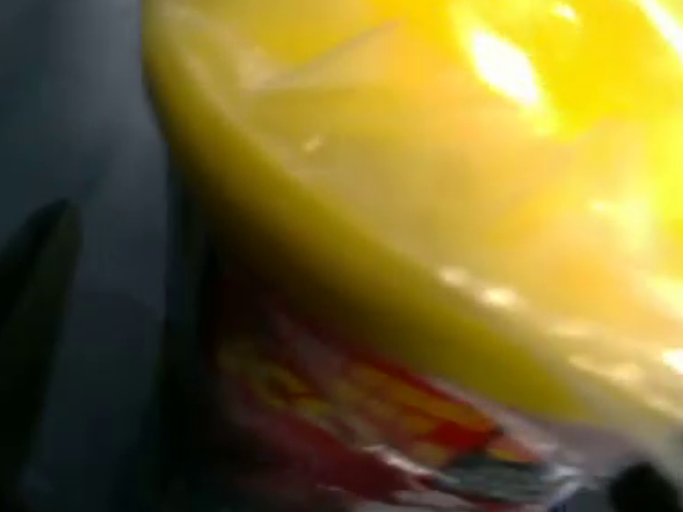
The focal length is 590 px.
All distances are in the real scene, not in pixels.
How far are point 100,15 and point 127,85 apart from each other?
0.219 feet

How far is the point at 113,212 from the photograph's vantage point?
0.27 meters

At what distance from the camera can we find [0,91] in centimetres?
28.9

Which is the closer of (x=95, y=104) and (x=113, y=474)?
(x=113, y=474)

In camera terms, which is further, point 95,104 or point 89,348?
point 95,104

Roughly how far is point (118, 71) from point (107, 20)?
0.05 m

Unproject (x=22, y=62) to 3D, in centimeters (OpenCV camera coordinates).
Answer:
(-17.6, -10.7, 30.5)

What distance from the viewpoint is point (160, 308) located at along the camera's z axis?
24.7 centimetres

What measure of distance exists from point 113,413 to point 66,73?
197 millimetres

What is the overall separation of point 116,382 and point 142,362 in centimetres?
1.3

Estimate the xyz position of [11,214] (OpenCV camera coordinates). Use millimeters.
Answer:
(-149, -19, 251)

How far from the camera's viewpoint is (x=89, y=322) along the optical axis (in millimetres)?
235

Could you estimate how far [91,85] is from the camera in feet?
1.01

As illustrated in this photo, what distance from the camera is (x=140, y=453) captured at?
8.44 inches

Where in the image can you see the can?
(495, 183)

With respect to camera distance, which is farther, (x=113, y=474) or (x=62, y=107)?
(x=62, y=107)

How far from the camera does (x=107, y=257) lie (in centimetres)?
25.4

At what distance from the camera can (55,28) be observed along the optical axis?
0.33 meters
